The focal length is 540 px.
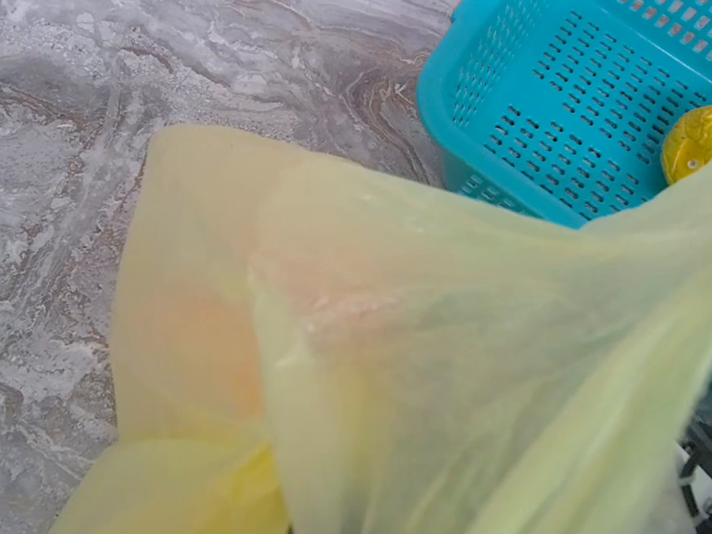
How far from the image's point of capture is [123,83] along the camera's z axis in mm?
354

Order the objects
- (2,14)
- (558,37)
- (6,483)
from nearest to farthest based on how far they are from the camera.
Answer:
(6,483), (2,14), (558,37)

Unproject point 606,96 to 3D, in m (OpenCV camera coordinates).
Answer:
(0.182, -0.117, 0.398)

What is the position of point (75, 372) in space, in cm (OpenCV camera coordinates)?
(-16.1, 5.5, 31.2)

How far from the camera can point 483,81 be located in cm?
34.5

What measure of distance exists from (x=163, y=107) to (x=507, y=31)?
0.23 meters

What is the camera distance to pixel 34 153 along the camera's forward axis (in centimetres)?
33.6

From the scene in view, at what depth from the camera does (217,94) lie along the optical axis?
0.36 metres

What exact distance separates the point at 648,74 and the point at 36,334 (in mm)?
449

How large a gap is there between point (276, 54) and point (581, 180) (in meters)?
0.23

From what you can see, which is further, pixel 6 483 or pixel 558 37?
pixel 558 37

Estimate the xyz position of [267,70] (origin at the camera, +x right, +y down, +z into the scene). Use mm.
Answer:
(-63, -130, 370)

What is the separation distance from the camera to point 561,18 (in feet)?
1.35

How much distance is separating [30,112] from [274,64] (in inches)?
6.46

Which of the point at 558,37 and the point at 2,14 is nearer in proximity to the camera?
the point at 2,14

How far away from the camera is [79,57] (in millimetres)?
354

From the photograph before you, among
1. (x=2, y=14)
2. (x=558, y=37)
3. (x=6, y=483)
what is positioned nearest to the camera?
(x=6, y=483)

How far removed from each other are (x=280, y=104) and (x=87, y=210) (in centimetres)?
14.0

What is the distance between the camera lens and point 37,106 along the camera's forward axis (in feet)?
1.13

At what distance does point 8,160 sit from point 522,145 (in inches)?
13.46

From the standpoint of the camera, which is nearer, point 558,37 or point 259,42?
point 259,42

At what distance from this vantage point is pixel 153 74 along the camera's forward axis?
0.36 metres

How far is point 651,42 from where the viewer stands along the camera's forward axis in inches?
16.23
